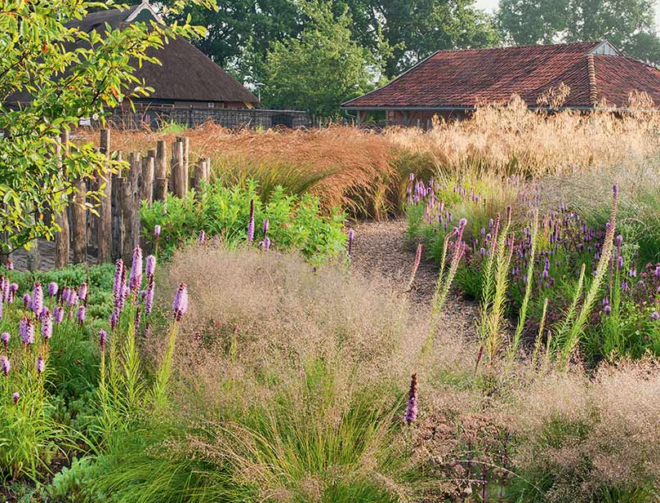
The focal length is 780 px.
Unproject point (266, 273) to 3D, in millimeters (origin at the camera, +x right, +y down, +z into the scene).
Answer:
(-384, 136, 4762)

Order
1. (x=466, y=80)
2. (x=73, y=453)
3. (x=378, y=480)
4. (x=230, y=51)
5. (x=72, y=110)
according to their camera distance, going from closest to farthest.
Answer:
(x=378, y=480) → (x=73, y=453) → (x=72, y=110) → (x=466, y=80) → (x=230, y=51)

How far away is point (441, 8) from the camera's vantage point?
4400 cm

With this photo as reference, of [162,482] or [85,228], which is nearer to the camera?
[162,482]

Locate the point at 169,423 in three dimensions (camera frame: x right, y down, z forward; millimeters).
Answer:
(-640, 686, 3135)

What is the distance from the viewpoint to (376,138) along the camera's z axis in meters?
13.2

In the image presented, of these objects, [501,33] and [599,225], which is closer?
[599,225]

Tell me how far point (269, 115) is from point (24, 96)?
6799 mm

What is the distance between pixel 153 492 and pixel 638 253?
4.94 m

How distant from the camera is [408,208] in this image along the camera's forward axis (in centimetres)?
982

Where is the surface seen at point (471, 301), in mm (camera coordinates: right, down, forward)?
(1231, 436, 6801)

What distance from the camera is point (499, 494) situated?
116 inches

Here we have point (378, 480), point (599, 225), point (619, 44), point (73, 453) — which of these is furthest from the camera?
point (619, 44)

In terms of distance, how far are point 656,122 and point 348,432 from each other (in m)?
9.39

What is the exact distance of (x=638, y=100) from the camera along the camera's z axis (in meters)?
12.7

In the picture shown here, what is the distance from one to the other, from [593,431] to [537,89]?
83.1 ft

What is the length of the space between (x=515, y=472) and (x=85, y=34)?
11.4 ft

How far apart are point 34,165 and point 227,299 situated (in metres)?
1.53

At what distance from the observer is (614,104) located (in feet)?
78.4

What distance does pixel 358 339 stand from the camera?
11.1 ft

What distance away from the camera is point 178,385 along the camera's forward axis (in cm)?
333

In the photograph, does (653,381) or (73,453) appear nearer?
(653,381)

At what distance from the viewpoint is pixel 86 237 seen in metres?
7.77
